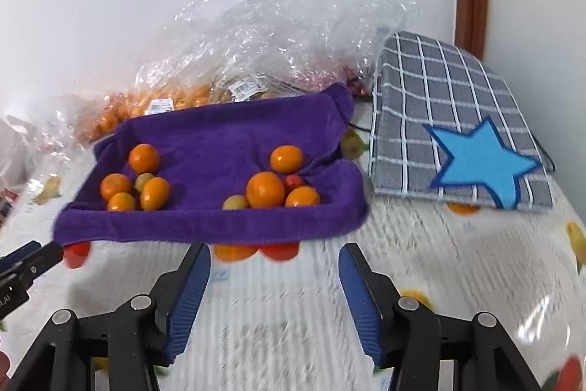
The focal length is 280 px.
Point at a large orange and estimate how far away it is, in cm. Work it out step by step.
Pixel: (265, 189)
Opposite edges: (246, 189), (284, 189)
Size in pixels = 284 - 246 = 38 px
Actual size ≈ 3.7 cm
Distance = focal length * actual size / size in pixels = 280 * 3.7 / 38 = 27.3 cm
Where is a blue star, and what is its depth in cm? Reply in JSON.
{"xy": [478, 159], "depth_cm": 26.4}
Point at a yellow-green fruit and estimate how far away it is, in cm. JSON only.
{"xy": [237, 202], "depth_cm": 27.4}
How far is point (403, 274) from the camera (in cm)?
21.4
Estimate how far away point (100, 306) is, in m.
0.22
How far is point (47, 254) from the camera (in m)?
0.17
